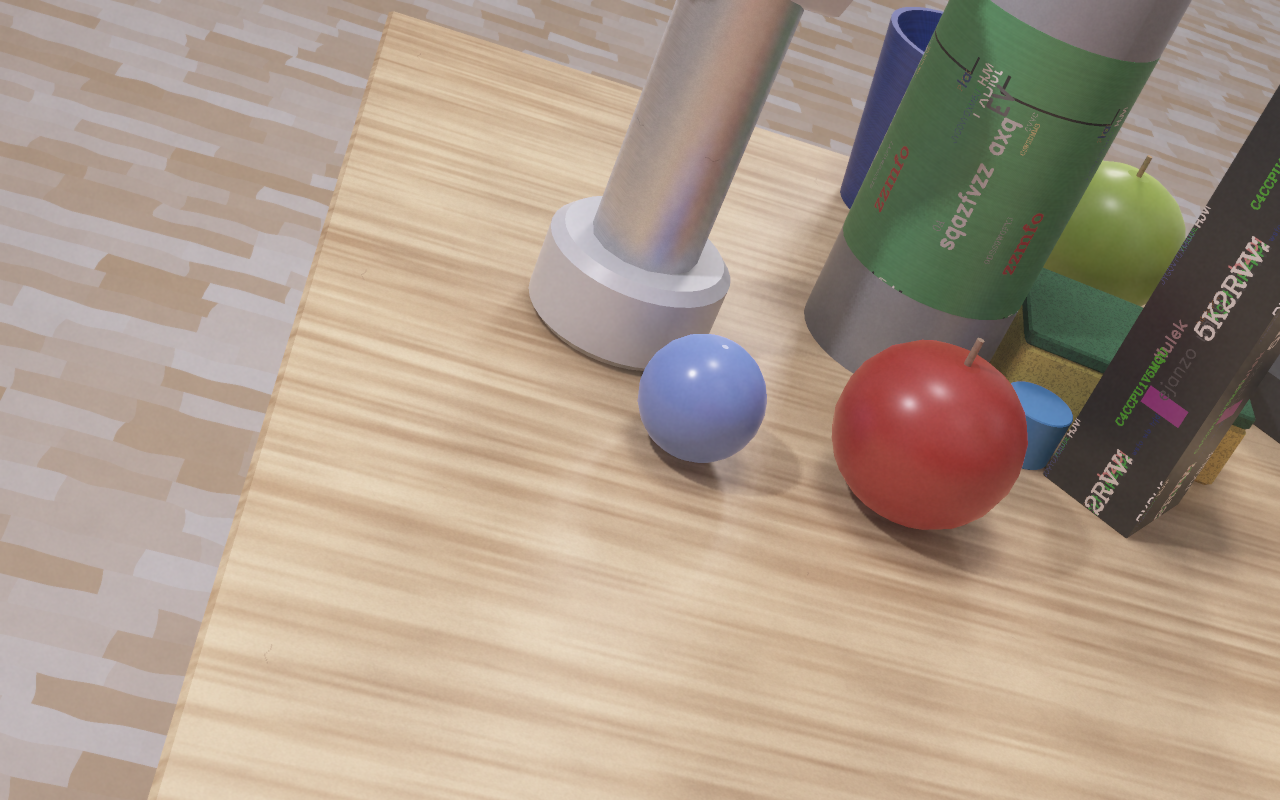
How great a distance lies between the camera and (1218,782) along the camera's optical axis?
1.694 feet

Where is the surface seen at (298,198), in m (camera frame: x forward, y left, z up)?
(2.121, 0.435, 0.257)

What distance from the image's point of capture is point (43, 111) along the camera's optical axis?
2.08 m

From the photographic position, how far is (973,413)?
53.5cm

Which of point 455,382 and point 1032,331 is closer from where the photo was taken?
point 455,382

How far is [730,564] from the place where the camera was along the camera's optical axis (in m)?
0.52

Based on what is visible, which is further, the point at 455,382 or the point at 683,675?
the point at 455,382

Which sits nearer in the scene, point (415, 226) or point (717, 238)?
point (415, 226)

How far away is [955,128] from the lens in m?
0.59

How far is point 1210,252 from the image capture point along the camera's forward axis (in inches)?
22.34

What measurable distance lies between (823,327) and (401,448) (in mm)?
205

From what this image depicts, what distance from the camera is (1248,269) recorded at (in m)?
0.56

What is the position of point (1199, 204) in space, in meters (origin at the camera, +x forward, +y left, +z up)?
(3.226, -1.085, 0.379)

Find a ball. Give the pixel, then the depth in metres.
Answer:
[702, 398], 0.530 metres

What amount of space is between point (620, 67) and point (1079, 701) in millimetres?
2379

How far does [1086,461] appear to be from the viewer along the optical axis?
0.62 m

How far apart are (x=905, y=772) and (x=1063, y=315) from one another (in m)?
0.26

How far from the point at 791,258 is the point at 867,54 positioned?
266.8cm
